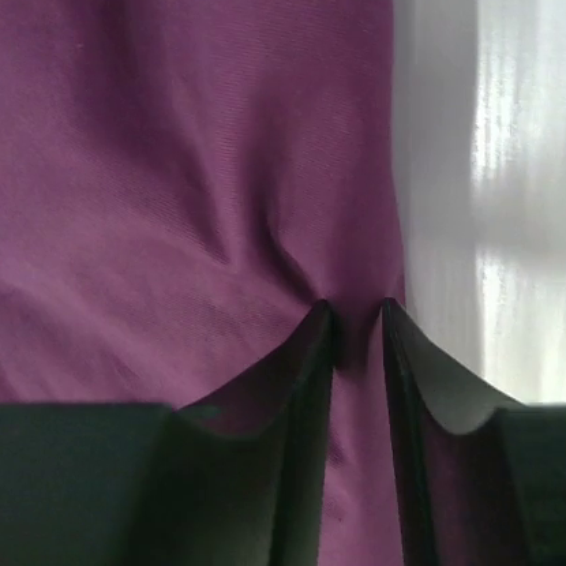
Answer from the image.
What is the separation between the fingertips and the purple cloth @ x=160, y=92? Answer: Looks like 8.4 centimeters.
